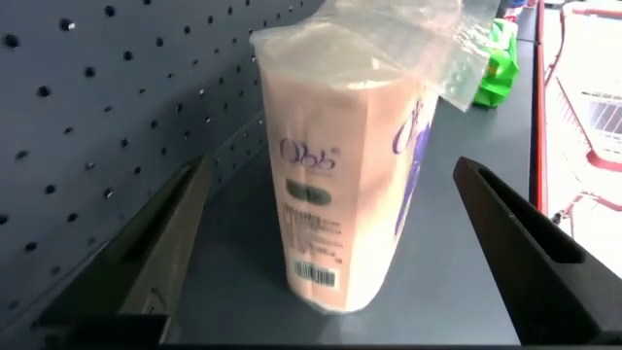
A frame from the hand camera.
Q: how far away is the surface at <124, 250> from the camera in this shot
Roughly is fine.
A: 0.08 m
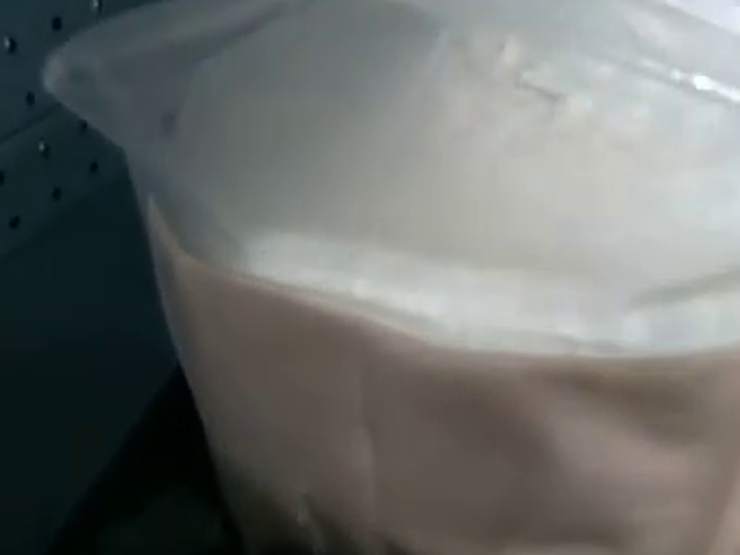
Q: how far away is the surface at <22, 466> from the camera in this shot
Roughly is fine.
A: 0.27 m
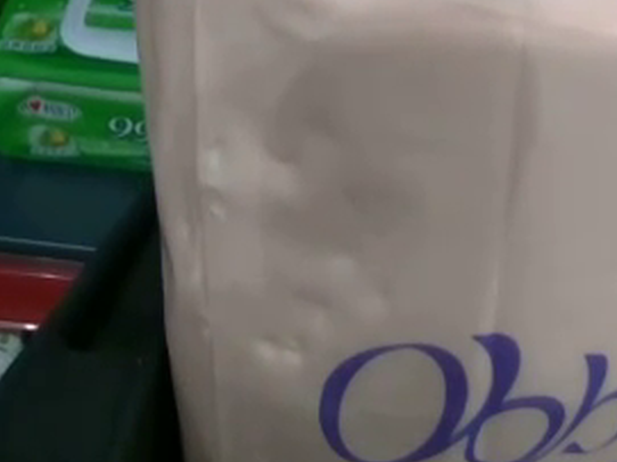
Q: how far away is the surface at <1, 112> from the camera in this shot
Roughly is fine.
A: 0.36 m
